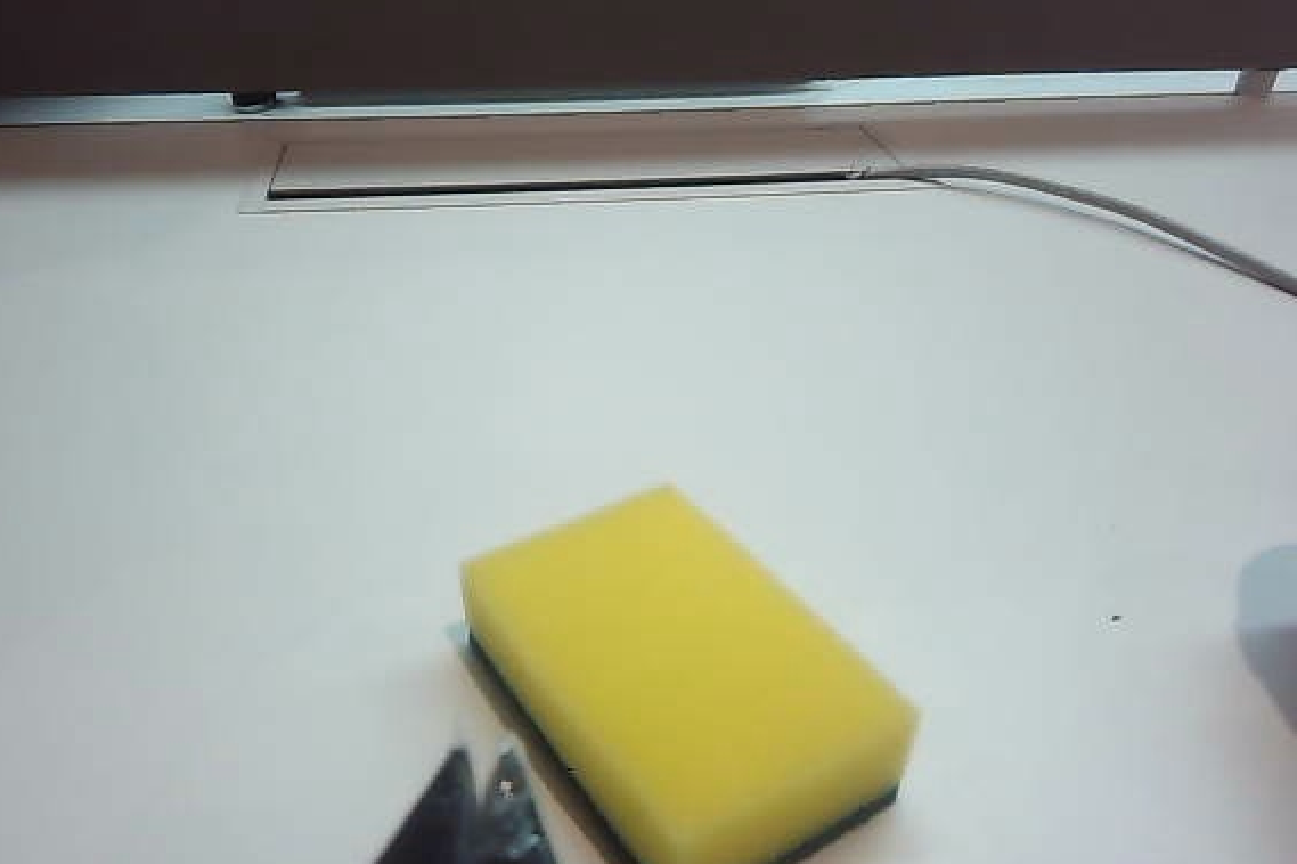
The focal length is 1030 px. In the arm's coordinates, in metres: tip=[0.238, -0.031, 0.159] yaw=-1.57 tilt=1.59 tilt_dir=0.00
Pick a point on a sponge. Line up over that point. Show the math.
Sponge: at (687, 689)
Where the gripper would land: below the picture
Offset right in the picture ~ 0.034 m
Offset up in the picture ~ 0.119 m
Picture right, in the arm's axes = (cos(yaw), sin(yaw)) = (cos(-1.57), sin(-1.57)) = (0.001, -1.000)
Picture up, in the arm's axes = (-sin(yaw), cos(yaw)) = (1.000, 0.001)
Move = offset right * picture right + offset up * picture up = 0.034 * (0.001, -1.000) + 0.119 * (1.000, 0.001) = (0.119, -0.034) m
New position = tip + move = (0.238, -0.031) + (0.119, -0.034) = (0.357, -0.065) m
Distance to move = sqrt(0.119**2 + (-0.034)**2) = 0.124 m
Already lined up (within 0.02 m)? 0.124 >= 0.02, so no
